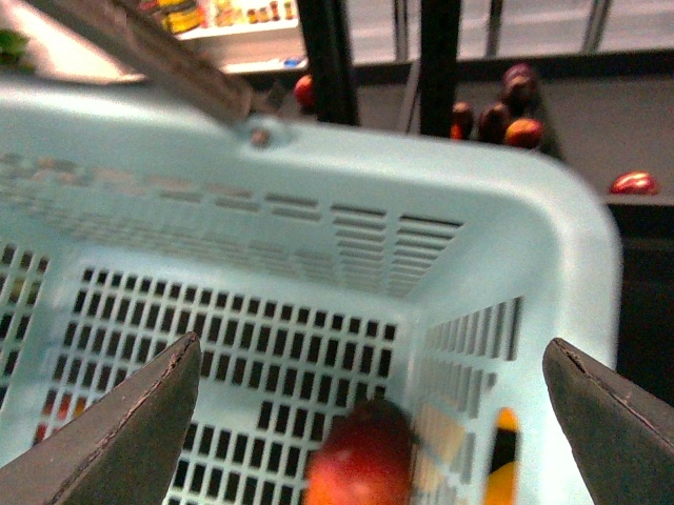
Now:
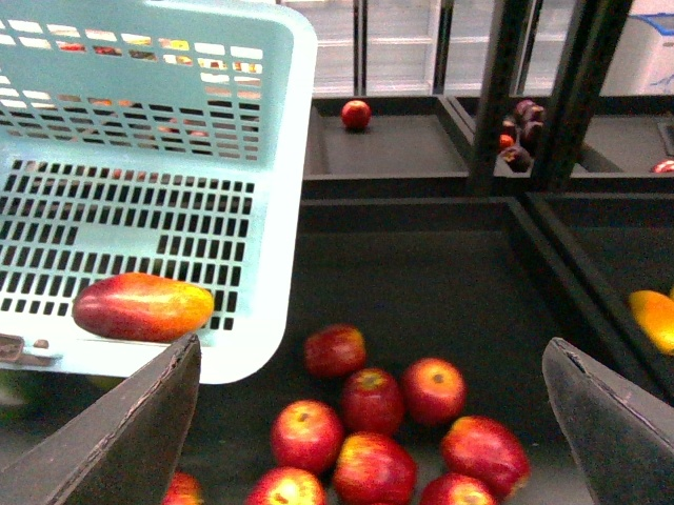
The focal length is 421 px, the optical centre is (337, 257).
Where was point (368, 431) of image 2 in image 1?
out of view
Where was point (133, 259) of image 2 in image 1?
[226, 434]
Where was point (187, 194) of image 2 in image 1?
[299, 334]
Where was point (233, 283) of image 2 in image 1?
hidden
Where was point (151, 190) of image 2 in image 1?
[250, 323]
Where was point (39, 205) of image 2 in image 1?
[112, 336]
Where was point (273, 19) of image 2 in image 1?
[507, 186]
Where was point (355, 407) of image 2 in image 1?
out of view
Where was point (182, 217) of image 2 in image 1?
[292, 371]
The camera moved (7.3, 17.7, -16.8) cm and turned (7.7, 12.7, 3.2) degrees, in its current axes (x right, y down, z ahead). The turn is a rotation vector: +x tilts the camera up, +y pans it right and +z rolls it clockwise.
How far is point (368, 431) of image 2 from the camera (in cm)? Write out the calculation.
Same point in image 1: out of view, so can't triangulate
Estimated depth ≈ 45.7 cm
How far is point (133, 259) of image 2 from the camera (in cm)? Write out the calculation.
Same point in image 1: (226, 434)
Lens distortion: small
With the camera's turn undone = (226, 434) rotated by (-7.7, -12.7, -3.2) degrees = (119, 536)
Shift in y = 536 - 259 = 277 px
Pixels from centre = 536 - 257 = 279 px
Depth = (focal length * move down - pixels from centre * move ahead) / shift = (421 * 17.7 - 279 * (-16.8)) / 277 = (7451.7 - (-4687.2)) / 277 = 12138.9 / 277 = 43.8 cm
